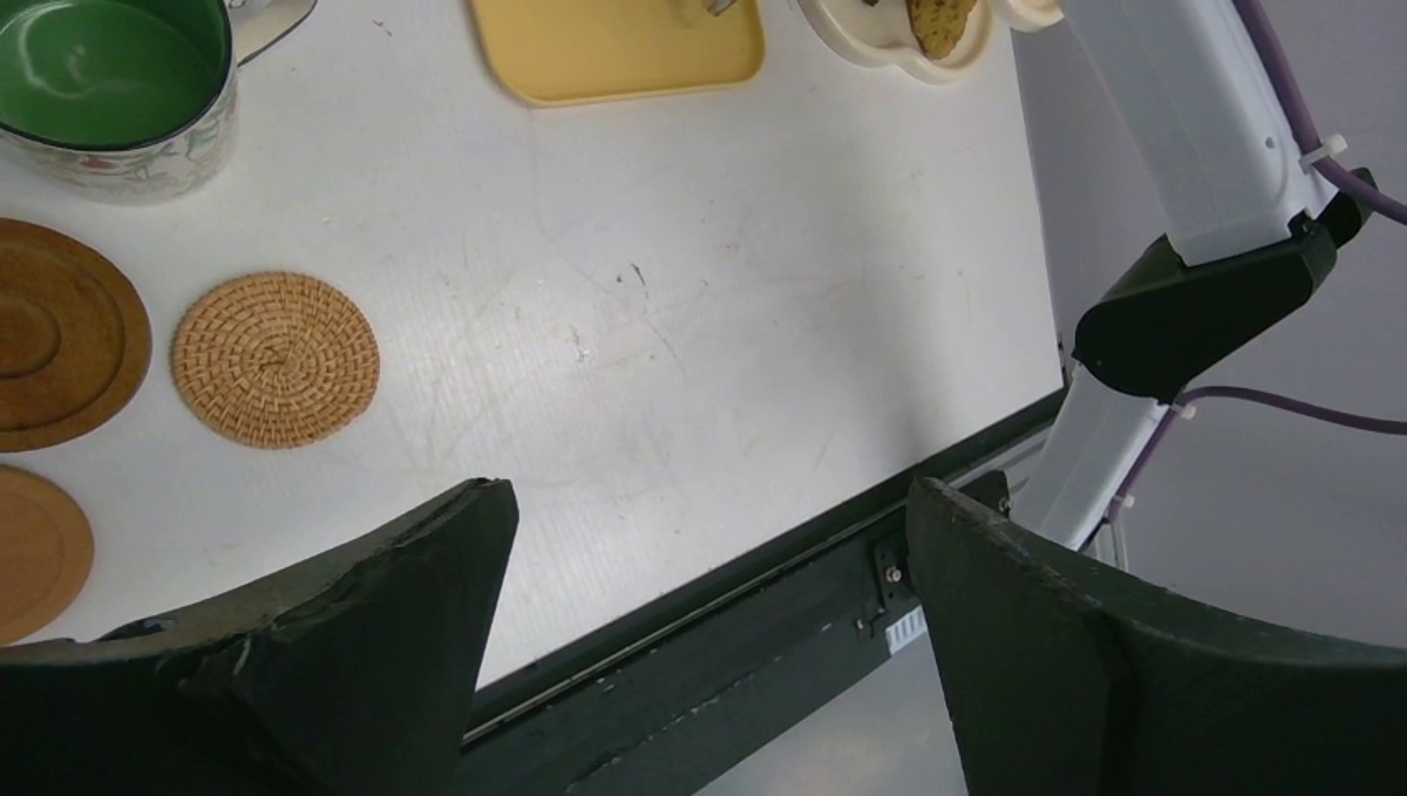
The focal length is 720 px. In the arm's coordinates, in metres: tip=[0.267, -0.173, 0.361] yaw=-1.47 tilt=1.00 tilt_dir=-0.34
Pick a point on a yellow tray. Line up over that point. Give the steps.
Yellow tray: at (573, 50)
Where the gripper would land: (396, 431)
Gap right in the image: about 0.107 m
Gap up in the image: about 0.254 m
Image right, in the arm's axes = (cos(yaw), sin(yaw)) = (cos(-1.47), sin(-1.47)) = (0.101, -0.995)
Image up, in the arm's axes = (-sin(yaw), cos(yaw)) = (0.995, 0.101)
Move = gap right * image right + gap up * image up = 0.107 * (0.101, -0.995) + 0.254 * (0.995, 0.101) = (0.264, -0.081) m
New position = tip + move = (0.267, -0.173) + (0.264, -0.081) = (0.531, -0.254) m
Length of the move = sqrt(0.264^2 + (-0.081)^2) = 0.276 m
Lined up before moving (within 0.02 m)? 0.276 >= 0.02, so no
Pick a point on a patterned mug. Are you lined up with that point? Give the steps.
Patterned mug: at (120, 67)
Where the gripper would land: (396, 431)
Gap right in the image: about -0.131 m
Gap up in the image: about 0.185 m
Image right, in the arm's axes = (cos(yaw), sin(yaw)) = (cos(-1.47), sin(-1.47)) = (0.101, -0.995)
Image up, in the arm's axes = (-sin(yaw), cos(yaw)) = (0.995, 0.101)
Move = gap right * image right + gap up * image up = -0.131 * (0.101, -0.995) + 0.185 * (0.995, 0.101) = (0.171, 0.149) m
New position = tip + move = (0.267, -0.173) + (0.171, 0.149) = (0.438, -0.024) m
Length of the move = sqrt(0.171^2 + 0.149^2) = 0.227 m
Lined up (within 0.02 m)? 0.227 >= 0.02, so no
